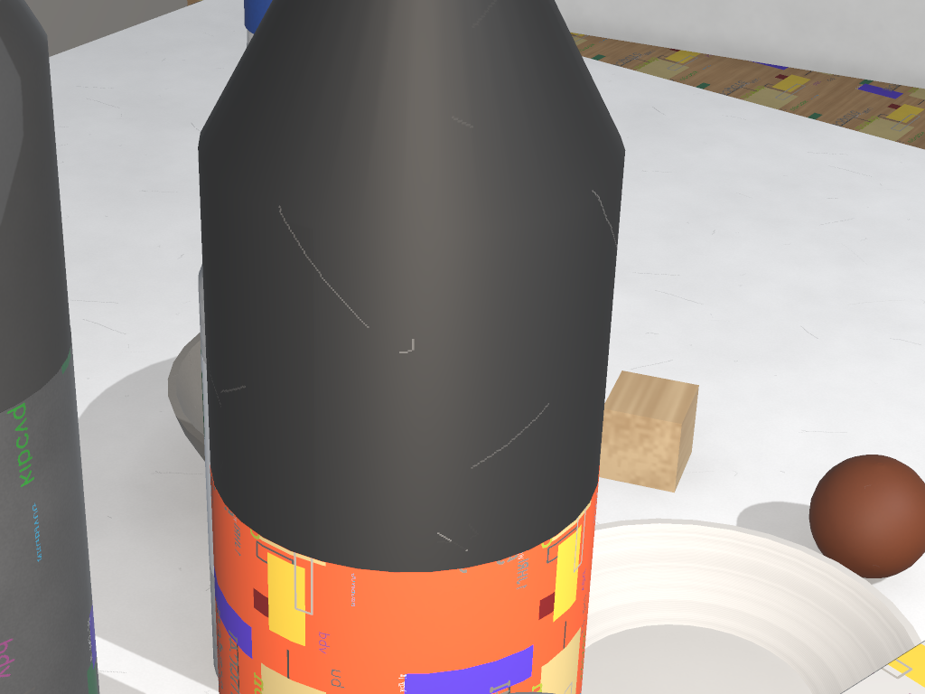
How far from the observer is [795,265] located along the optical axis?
865 mm

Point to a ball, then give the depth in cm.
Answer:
(870, 515), 62.8 cm

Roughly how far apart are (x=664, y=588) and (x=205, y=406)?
175 mm

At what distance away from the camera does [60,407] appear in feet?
1.50

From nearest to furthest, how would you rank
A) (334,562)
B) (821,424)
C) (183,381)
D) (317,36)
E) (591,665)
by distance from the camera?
(317,36) → (334,562) → (591,665) → (183,381) → (821,424)

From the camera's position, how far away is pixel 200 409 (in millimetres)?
681

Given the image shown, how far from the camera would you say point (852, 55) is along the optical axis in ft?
9.69

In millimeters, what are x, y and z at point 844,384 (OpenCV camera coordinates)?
(157, 15, 770)

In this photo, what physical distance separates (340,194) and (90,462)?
376mm

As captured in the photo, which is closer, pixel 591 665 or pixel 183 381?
pixel 591 665

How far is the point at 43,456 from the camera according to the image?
0.45 metres

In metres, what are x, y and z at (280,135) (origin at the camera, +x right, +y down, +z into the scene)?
(-0.035, -0.040, 0.356)

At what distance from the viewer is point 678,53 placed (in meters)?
3.04

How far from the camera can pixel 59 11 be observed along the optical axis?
118.7 cm

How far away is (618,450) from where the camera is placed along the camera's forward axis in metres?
0.69

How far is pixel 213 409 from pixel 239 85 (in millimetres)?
73

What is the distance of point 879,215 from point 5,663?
56.8cm

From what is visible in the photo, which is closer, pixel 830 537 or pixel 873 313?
pixel 830 537
